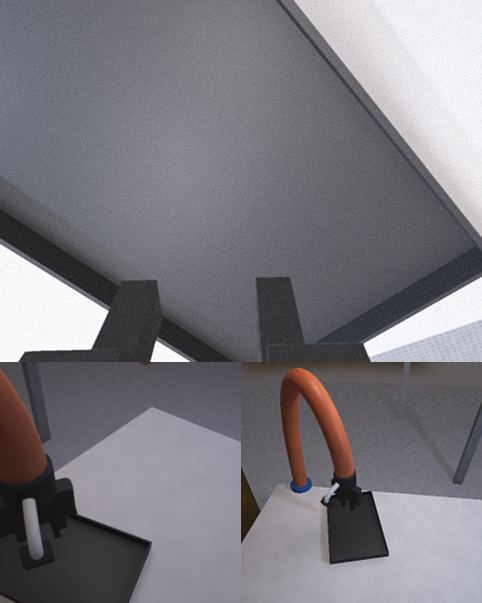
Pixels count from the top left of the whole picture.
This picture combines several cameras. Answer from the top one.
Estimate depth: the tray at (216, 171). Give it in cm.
17.7 cm

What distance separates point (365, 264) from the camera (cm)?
20.6 cm

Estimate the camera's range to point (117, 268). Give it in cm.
20.7 cm

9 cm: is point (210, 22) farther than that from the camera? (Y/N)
Y

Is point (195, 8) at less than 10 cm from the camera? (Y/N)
N

